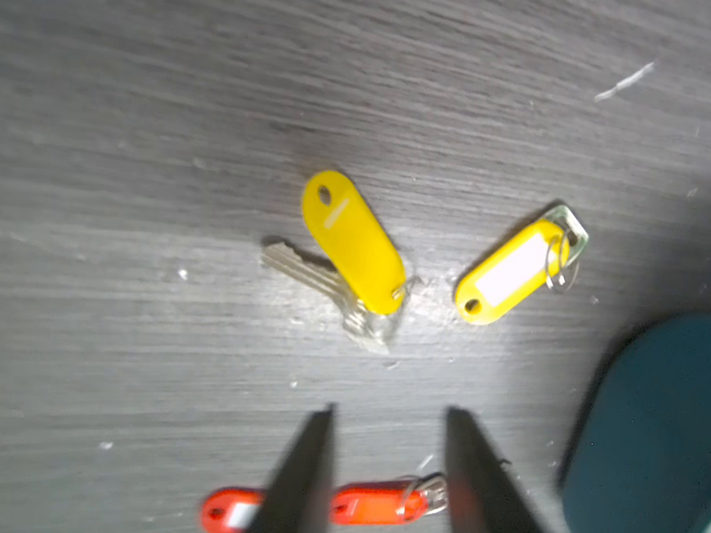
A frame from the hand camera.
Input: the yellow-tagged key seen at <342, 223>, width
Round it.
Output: In reality, the yellow-tagged key seen at <342, 223> is 2 cm wide.
